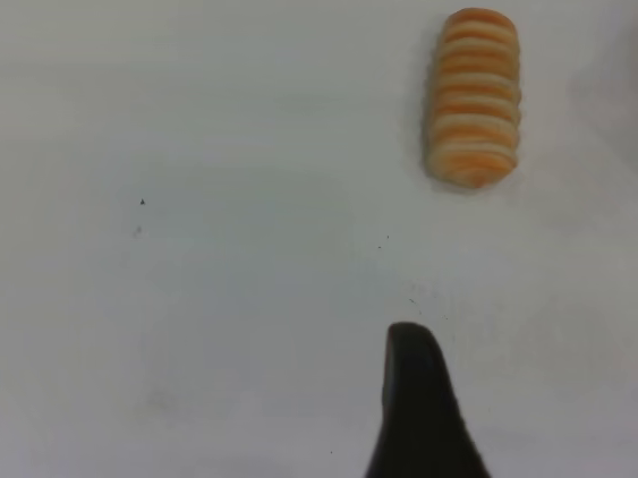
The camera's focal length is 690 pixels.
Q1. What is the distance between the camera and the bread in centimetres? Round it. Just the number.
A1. 49

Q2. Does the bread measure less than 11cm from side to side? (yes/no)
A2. Yes.

